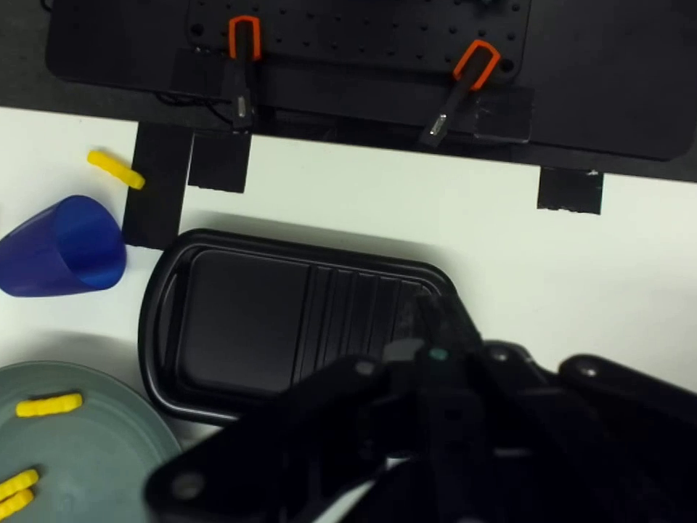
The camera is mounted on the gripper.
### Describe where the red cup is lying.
The cup is blue, not red, and it lies on its side at the left of the photo.

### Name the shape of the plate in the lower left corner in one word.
Round

### Pick the farther one: the spot at (105, 205) or the blue cup located at (33, 254).
the spot at (105, 205)

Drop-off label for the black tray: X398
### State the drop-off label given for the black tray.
X398

### Can you tell how far the black baking pan located at (243, 319) is from the camera in cm?
44.0 cm

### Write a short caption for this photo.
Robot gripper over a tabletop with dishes

### Would you say the grey plate located at (95, 449) lies more than 29 cm from where the camera is?
yep

### Distance from the black baking pan located at (243, 319) to the grey plate located at (95, 449) in cm?
17.0 cm

